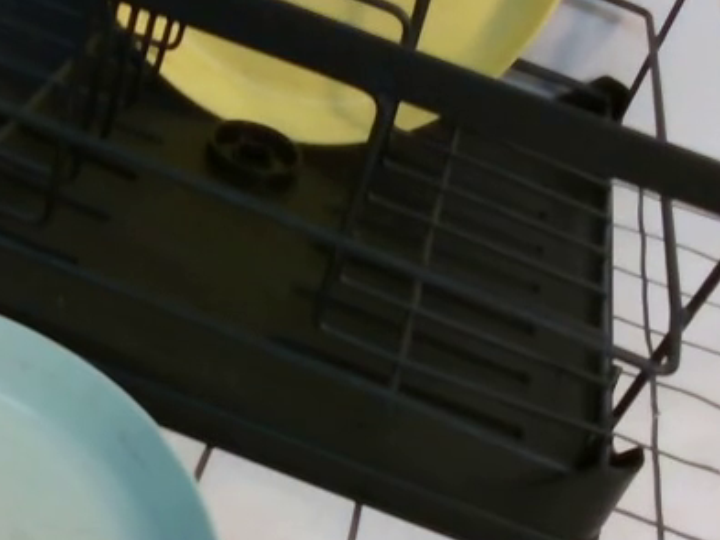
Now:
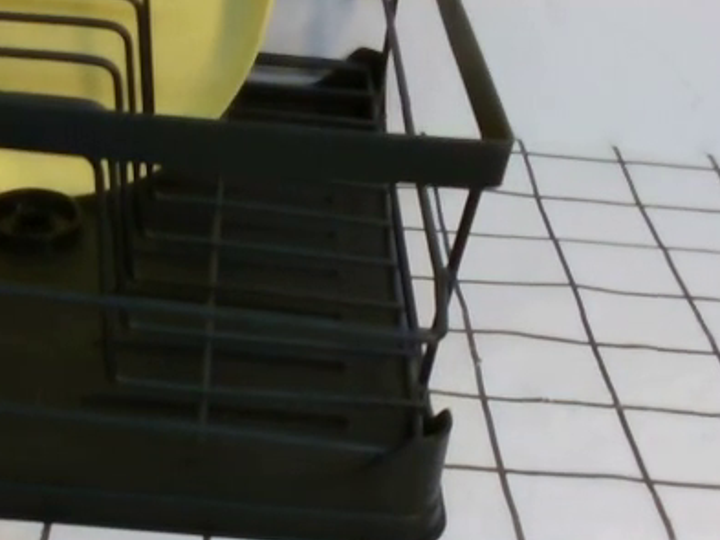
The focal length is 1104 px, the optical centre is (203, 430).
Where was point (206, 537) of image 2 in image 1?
[358, 503]
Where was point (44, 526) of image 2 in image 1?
[206, 447]
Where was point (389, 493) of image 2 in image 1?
[554, 514]
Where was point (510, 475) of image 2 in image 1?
[668, 533]
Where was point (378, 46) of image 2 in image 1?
[626, 79]
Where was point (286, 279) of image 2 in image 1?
[487, 279]
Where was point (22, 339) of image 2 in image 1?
[224, 264]
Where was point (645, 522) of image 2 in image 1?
out of view
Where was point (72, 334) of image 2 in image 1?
[272, 272]
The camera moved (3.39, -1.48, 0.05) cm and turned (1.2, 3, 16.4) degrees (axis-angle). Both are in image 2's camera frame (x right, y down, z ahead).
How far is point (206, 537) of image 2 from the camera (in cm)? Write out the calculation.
Same point in image 1: (358, 503)
Lens distortion: small
Without the rotation = (358, 503) rotated by (-1.2, -3, -16.4) degrees = (318, 487)
Disparity in x = 318 - 206 = 112 px
Pixels from centre = 318 - 203 = 115 px
Depth = (focal length · move right - pixels from centre · move ahead) / disparity = (1104 · 3.39 - 115 · 0.05) / 112 = (3742.56 - 5.75) / 112 = 3736.81 / 112 = 33.4 cm
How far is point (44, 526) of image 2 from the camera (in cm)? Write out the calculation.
Same point in image 1: (206, 447)
Lens distortion: small
Without the rotation = (206, 447) rotated by (-1.2, -3, -16.4) degrees = (157, 477)
Disparity in x = 157 - 44 = 113 px
Pixels from centre = 157 - 203 = -46 px
Depth = (focal length · move right - pixels from centre · move ahead) / disparity = (1104 · 3.39 - (-46) · 0.05) / 113 = (3742.56 - (-2.3)) / 113 = 3744.86 / 113 = 33.1 cm
